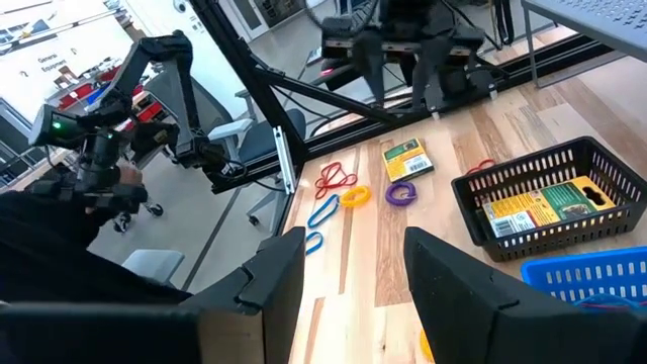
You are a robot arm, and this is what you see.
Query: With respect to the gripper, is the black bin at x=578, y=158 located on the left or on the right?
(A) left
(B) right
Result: (B)
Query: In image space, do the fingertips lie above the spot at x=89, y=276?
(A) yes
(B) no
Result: (A)
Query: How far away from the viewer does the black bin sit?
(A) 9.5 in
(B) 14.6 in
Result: (B)
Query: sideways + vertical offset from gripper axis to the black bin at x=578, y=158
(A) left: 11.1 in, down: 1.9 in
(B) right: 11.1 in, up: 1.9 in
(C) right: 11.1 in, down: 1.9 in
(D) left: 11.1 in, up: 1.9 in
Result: (C)
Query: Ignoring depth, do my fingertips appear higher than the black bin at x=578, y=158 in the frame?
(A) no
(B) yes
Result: (A)
